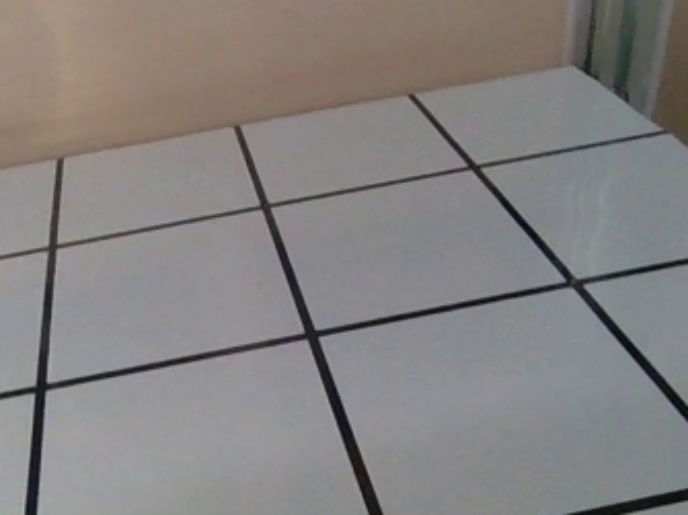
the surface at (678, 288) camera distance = 0.31 m
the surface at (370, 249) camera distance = 0.34 m
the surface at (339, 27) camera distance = 0.48 m
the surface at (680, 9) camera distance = 0.48 m
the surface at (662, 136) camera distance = 0.41 m
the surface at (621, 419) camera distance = 0.25 m
